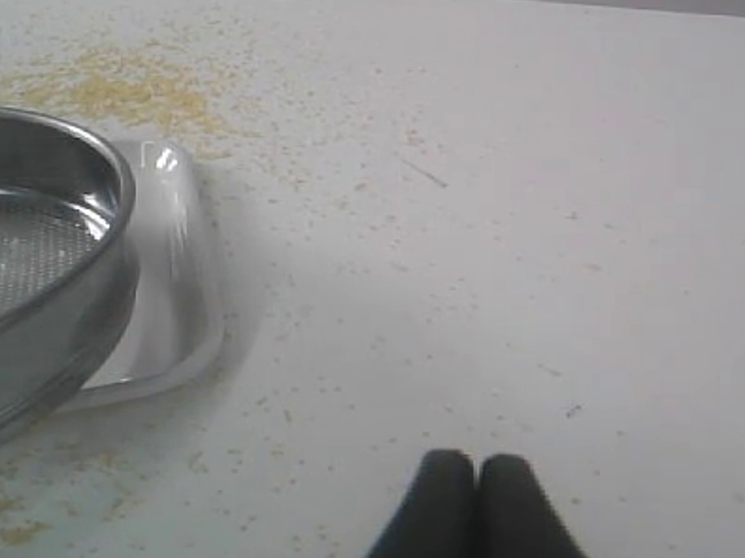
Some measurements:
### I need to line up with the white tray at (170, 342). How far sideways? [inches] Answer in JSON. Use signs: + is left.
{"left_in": 4.7}

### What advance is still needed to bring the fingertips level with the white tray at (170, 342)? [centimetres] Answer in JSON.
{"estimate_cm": 24.3}

